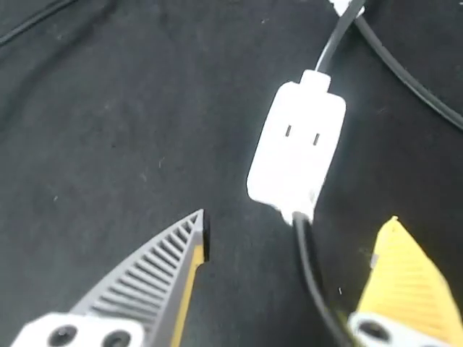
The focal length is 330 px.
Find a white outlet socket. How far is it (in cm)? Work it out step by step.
Pixel: (296, 152)
Endpoints: (261, 134), (332, 157)
Size in the image = √((332 − 261)² + (157 − 134)²) = 75 px
True size ≈ 2.9 cm
Distance = focal length × true size ÷ size in the image = 330 × 2.9 ÷ 75 = 12.8 cm
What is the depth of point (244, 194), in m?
0.156
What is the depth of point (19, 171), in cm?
16.1
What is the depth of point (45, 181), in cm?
16.0
